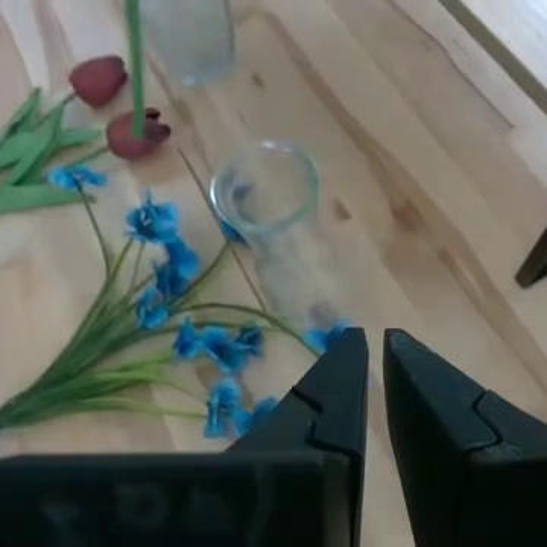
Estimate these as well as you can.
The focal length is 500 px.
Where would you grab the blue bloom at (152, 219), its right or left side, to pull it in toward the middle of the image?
Right
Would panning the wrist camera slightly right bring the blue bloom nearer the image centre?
No
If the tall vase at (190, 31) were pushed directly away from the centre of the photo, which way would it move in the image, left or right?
Left
